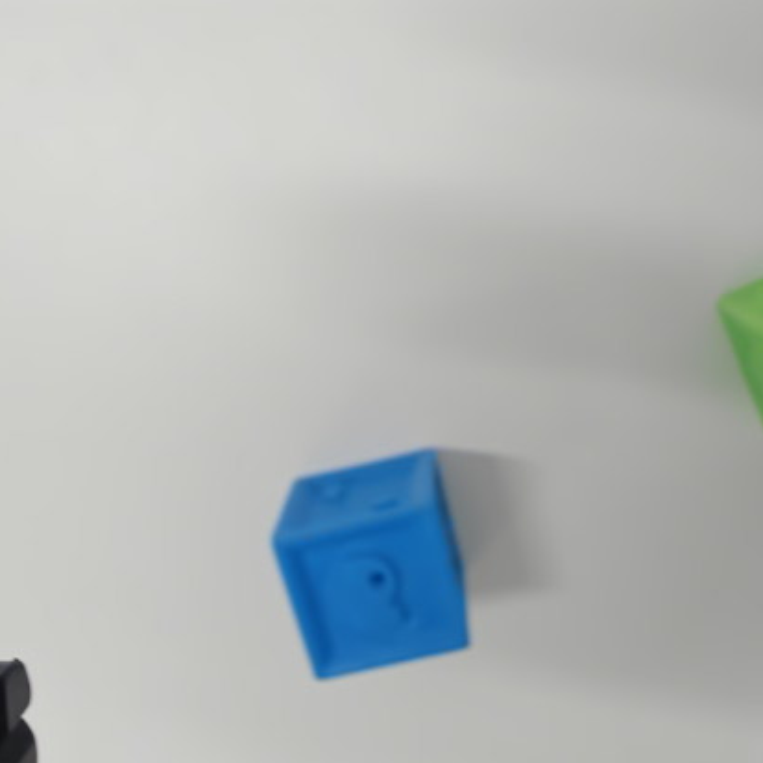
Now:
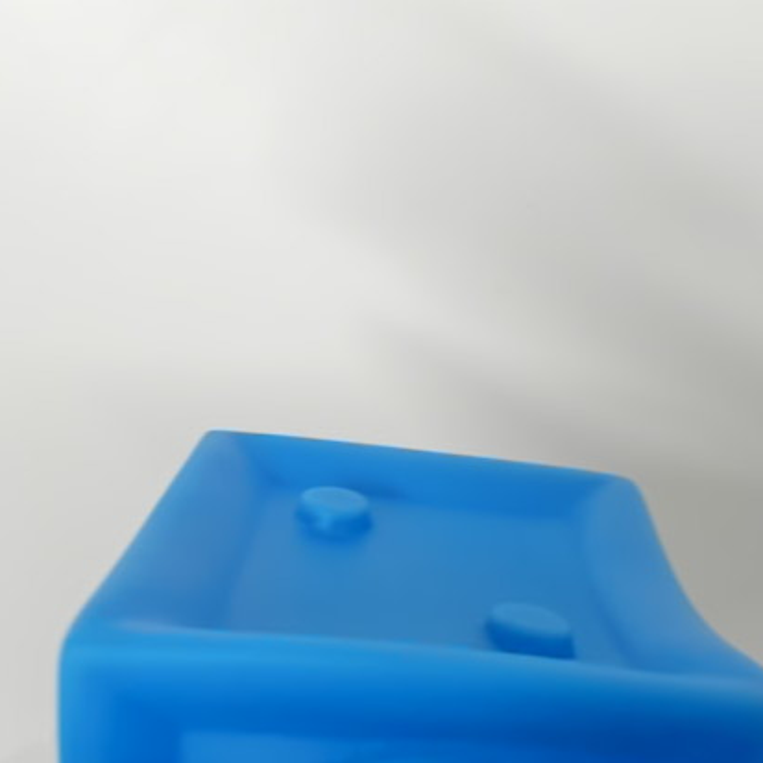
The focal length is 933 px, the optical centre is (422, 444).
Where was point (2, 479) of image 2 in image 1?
[185, 626]
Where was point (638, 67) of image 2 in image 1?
[459, 255]
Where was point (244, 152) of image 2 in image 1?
[250, 391]
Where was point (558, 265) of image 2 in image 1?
[461, 384]
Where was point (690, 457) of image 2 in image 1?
[595, 467]
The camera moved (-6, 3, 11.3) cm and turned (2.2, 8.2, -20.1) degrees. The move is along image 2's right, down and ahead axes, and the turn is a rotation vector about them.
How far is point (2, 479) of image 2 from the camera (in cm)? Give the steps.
Match in image 1: (185, 626)
Lens distortion: small
With the camera's turn undone = (185, 626) rotated by (-2.2, -8.2, 20.1) degrees = (-22, 551)
Disparity in y = 551 - 479 = 72 px
Pixels from centre = 551 - 444 = 107 px
Depth = (focal length * move down - pixels from centre * move ahead) / disparity = (933 * 3 - 107 * 11.3) / 72 = (2799 - 1209.1) / 72 = 1589.9 / 72 = 22.1 cm
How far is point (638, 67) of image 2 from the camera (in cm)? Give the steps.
Match in image 1: (459, 255)
Lens distortion: small
With the camera's turn undone = (459, 255) rotated by (-2.2, -8.2, 20.1) degrees = (384, 292)
Disparity in x = 384 - 638 = -254 px
Pixels from centre = 384 - 422 = -38 px
Depth = (focal length * move right - pixels from centre * move ahead) / disparity = (933 * (-6) - (-38) * 11.3) / (-254) = (-5598 - (-429.4)) / (-254) = -5168.6 / (-254) = 20.3 cm
